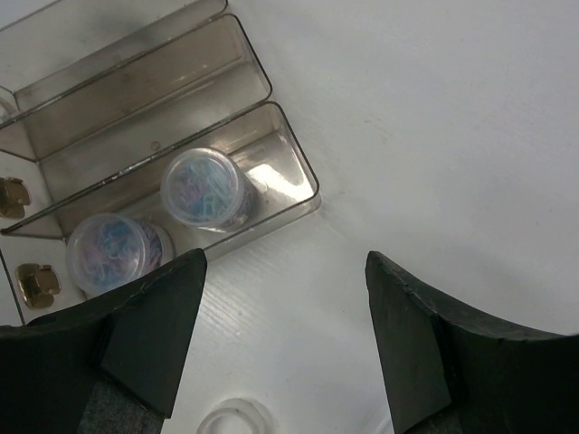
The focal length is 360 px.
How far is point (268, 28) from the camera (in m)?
0.323
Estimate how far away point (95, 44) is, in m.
0.339
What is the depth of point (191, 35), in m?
0.328
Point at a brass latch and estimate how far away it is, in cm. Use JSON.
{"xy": [39, 284], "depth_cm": 27.0}
